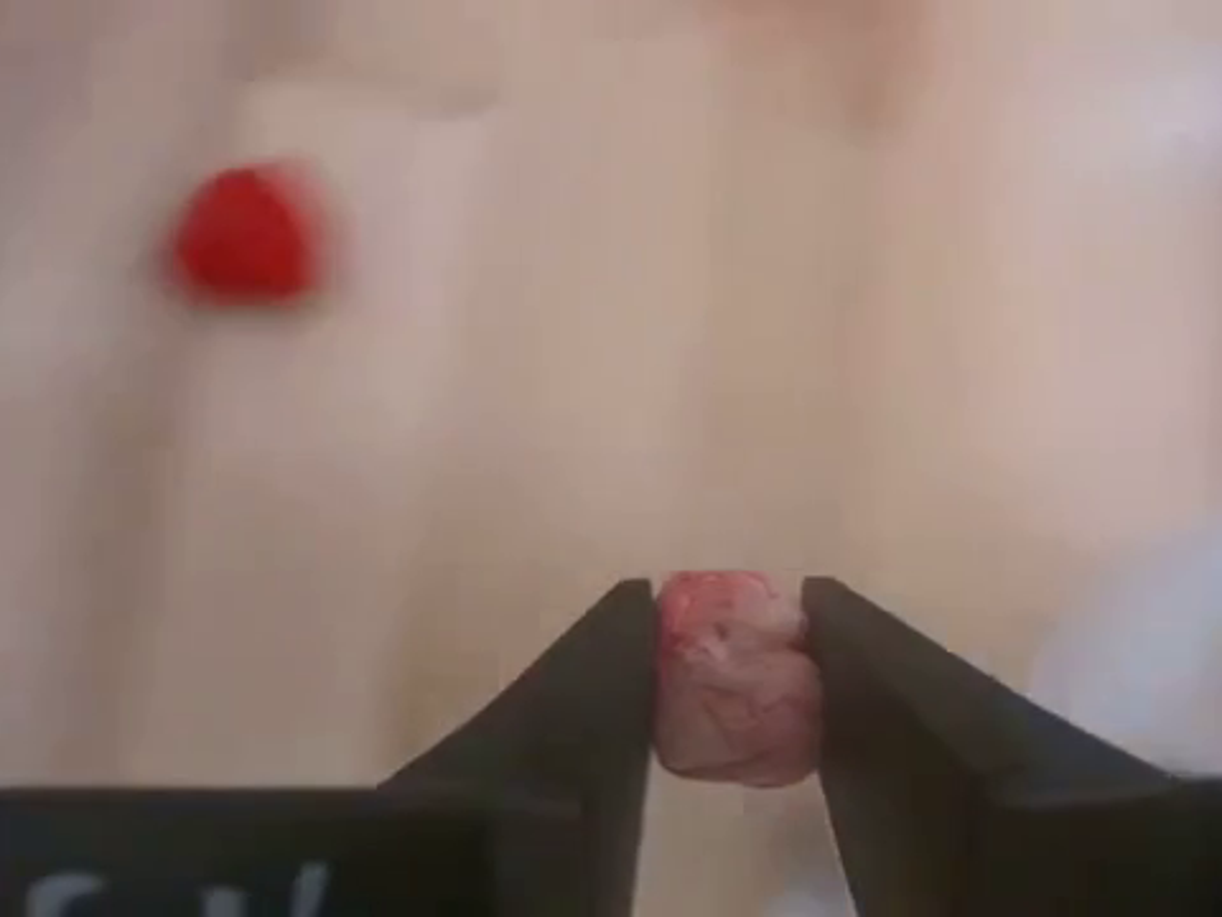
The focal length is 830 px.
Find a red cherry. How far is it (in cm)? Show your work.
Pixel: (245, 233)
Endpoints: (239, 165), (248, 302)
Apparent span = sqrt((248 - 239)**2 + (302 - 165)**2) = 137 px
True span ~ 2.4 cm
Distance from the camera = focal length * true span / apparent span = 830 * 2.4 / 137 = 14.5 cm
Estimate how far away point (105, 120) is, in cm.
14.4
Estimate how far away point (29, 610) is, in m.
0.137
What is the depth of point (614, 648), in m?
0.082
